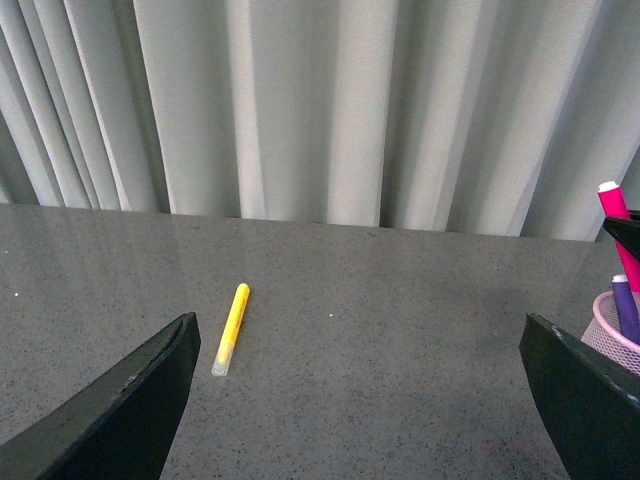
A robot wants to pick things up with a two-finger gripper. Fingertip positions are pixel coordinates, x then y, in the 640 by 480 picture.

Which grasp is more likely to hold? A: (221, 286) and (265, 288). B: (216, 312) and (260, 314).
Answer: B

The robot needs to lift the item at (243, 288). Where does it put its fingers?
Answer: [[219, 323], [250, 326]]

